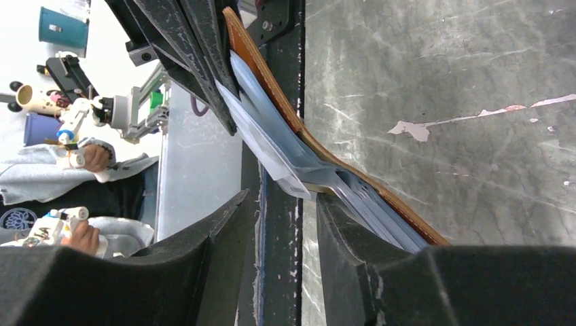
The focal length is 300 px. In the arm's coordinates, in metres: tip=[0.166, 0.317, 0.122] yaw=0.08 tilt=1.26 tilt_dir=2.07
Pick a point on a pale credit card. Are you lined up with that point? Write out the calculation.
Pale credit card: pixel (268, 146)
Where the gripper would land if lowered vertically: (404, 204)
Gap right in the image ≈ 0.019 m, ignoring height (the point only appears left of the landing spot because of the viewpoint)
Gap up in the image ≈ 0.021 m
Image right, in the arm's axes = (cos(yaw), sin(yaw)) = (cos(0.08), sin(0.08)) = (0.997, 0.080)
Image up, in the arm's axes = (-sin(yaw), cos(yaw)) = (-0.080, 0.997)
Move = gap right × image right + gap up × image up = 0.019 × (0.997, 0.080) + 0.021 × (-0.080, 0.997) = (0.017, 0.022) m
New position = tip + move = (0.166, 0.317) + (0.017, 0.022) = (0.183, 0.339) m
Distance to move = √(0.017² + 0.022²) = 0.028 m
Lined up (within 0.02 m)? 0.028 ≥ 0.02, so no
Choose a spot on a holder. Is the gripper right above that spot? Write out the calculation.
Holder: pixel (272, 88)
Where the gripper would land if lowered vertically: (404, 204)
Gap right in the image ≈ 0.028 m, ignoring height (the point only appears left of the landing spot because of the viewpoint)
Gap up in the image ≈ 0.042 m
Image right, in the arm's axes = (cos(yaw), sin(yaw)) = (cos(0.08), sin(0.08)) = (0.997, 0.080)
Image up, in the arm's axes = (-sin(yaw), cos(yaw)) = (-0.080, 0.997)
Move = gap right × image right + gap up × image up = 0.028 × (0.997, 0.080) + 0.042 × (-0.080, 0.997) = (0.025, 0.044) m
New position = tip + move = (0.166, 0.317) + (0.025, 0.044) = (0.191, 0.361) m
Distance to move = √(0.025² + 0.044²) = 0.051 m
Lined up (within 0.02 m)? 0.051 ≥ 0.02, so no
